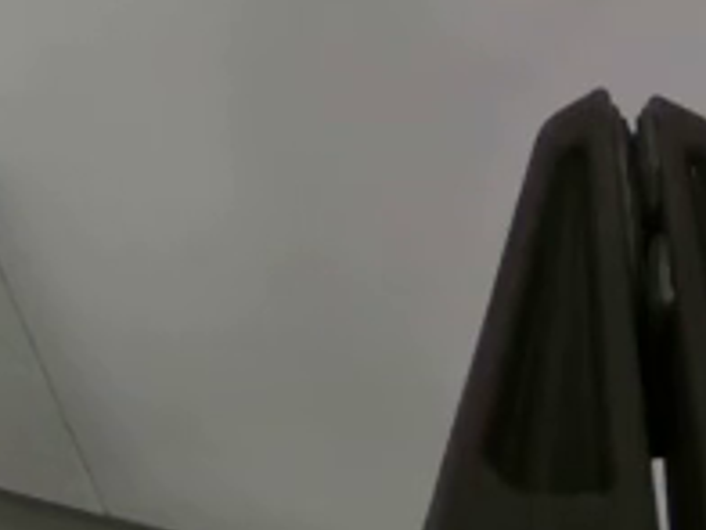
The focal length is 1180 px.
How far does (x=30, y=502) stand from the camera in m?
0.870

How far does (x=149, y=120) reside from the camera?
1.718 ft

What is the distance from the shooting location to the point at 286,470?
2.238 ft

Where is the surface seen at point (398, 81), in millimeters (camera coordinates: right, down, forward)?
(19, -72, 456)

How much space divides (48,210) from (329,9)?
0.217 metres

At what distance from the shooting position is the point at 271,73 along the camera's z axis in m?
0.477

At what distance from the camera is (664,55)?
40.1 centimetres

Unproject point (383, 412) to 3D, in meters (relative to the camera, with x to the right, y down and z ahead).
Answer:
(0.018, 0.075, 0.610)

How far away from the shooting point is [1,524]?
34.13 inches

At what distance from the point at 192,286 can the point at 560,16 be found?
26.0 cm

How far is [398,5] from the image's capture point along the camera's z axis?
431 mm

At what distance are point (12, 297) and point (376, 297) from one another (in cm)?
22.3

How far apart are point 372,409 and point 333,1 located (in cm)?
24.3

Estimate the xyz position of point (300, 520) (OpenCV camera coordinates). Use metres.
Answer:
(-0.027, 0.151, 0.718)

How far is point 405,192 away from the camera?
0.496 meters

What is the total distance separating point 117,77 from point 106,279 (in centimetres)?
13.9

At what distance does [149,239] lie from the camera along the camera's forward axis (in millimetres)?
582

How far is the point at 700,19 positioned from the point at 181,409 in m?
0.396
